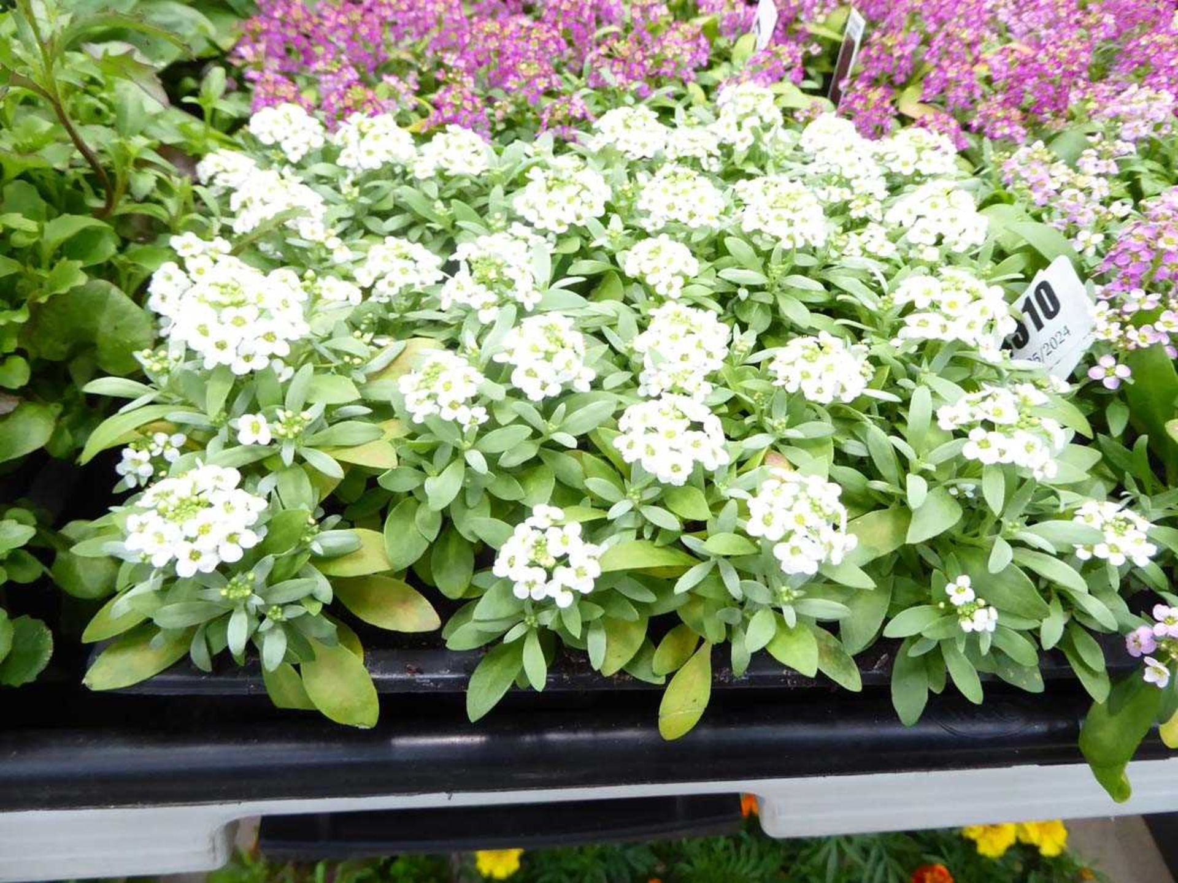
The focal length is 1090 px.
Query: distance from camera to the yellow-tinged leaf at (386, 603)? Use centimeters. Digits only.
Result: 28.2
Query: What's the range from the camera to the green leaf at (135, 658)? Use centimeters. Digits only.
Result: 27.0
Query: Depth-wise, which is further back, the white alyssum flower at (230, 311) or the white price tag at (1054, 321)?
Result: white price tag
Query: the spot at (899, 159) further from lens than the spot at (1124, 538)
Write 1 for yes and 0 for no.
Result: 1
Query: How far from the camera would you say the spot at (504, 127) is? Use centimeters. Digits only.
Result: 42.2
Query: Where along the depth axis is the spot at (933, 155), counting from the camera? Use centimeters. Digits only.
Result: 36.9
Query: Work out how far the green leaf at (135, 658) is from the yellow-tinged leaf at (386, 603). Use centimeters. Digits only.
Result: 6.2
